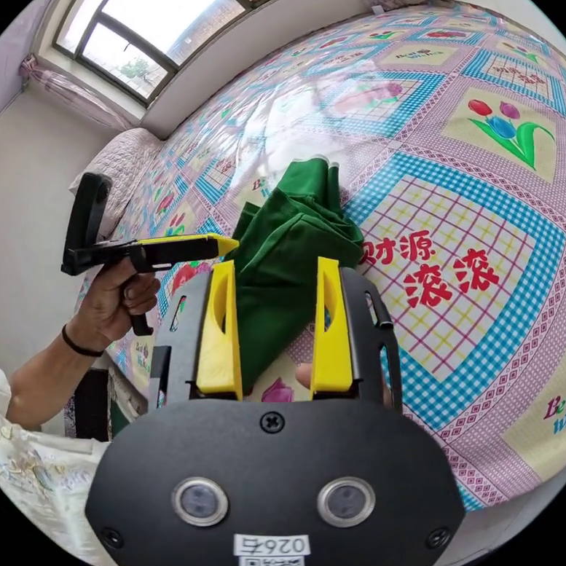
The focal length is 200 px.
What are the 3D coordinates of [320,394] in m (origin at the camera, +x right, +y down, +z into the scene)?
(0.013, 0.038, 0.064)

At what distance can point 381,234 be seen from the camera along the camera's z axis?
0.216 metres

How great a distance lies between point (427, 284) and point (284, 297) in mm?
147

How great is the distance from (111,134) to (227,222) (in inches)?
93.93

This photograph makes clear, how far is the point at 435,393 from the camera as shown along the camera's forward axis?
14.3 centimetres

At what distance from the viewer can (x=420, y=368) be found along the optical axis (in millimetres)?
158

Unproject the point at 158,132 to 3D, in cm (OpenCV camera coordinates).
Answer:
(-128.8, -151.5, 151.3)

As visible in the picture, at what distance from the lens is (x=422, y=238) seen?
0.619 ft

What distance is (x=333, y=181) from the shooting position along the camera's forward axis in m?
0.241

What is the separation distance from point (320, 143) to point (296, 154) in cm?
5.1

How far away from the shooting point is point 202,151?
0.686 metres

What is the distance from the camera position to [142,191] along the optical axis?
46.77 inches

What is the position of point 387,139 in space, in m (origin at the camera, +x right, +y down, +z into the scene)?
(0.163, -0.214, 0.241)

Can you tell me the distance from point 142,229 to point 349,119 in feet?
3.035

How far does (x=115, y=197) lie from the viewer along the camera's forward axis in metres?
1.340

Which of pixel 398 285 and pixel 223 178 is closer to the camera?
pixel 398 285

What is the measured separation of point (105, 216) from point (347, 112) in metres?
1.996

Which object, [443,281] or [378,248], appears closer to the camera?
[443,281]

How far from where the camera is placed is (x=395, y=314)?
0.616 feet

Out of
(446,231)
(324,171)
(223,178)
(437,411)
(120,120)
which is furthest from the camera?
(120,120)

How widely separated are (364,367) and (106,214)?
210.5 cm

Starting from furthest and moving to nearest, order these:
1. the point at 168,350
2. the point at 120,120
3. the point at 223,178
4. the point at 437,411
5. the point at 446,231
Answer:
1. the point at 120,120
2. the point at 223,178
3. the point at 446,231
4. the point at 437,411
5. the point at 168,350

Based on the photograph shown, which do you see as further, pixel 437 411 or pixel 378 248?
pixel 378 248
